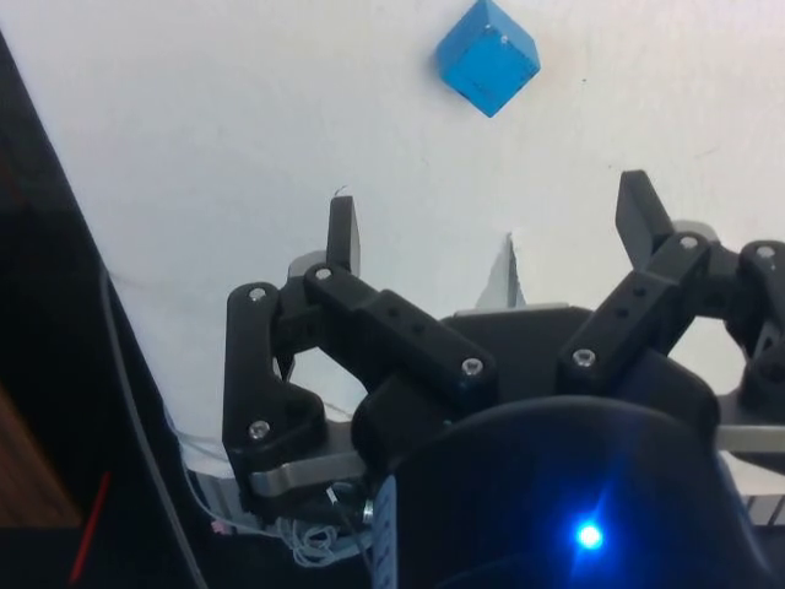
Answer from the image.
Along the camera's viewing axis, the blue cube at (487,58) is 49.8 cm out.
